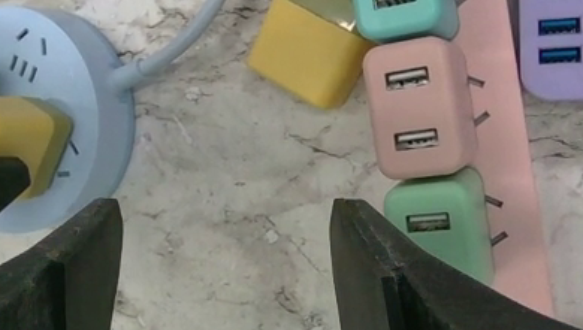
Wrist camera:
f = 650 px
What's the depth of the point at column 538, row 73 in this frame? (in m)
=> 0.217 m.
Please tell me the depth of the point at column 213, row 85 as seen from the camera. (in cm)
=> 29.0 cm.
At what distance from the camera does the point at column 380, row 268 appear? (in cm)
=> 10.2 cm.
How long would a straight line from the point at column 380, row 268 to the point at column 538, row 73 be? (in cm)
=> 14.1 cm.
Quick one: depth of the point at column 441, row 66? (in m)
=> 0.184 m.
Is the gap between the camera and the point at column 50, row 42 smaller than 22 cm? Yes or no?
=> No.
